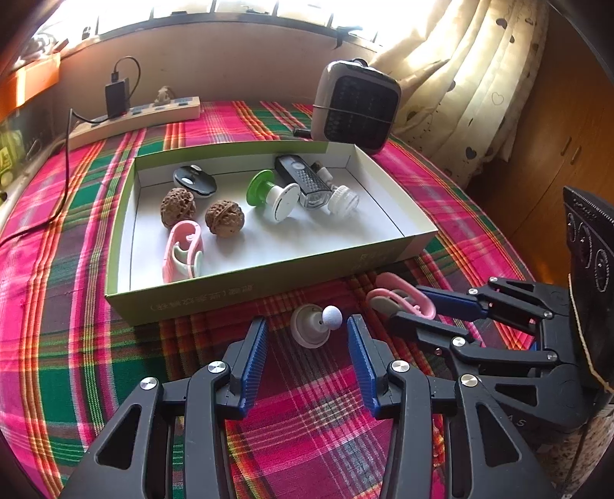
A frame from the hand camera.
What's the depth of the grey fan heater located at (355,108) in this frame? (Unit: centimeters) It's about 25.8 centimeters away.
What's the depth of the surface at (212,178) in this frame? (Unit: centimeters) It's about 19.3 centimeters away.
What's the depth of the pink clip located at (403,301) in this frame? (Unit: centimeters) It's about 13.8 centimeters away.
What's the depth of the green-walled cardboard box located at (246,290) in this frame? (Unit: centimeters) It's about 12.6 centimeters away.
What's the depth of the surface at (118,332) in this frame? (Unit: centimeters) It's about 10.5 centimeters away.
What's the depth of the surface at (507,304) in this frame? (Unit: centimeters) It's about 11.1 centimeters away.
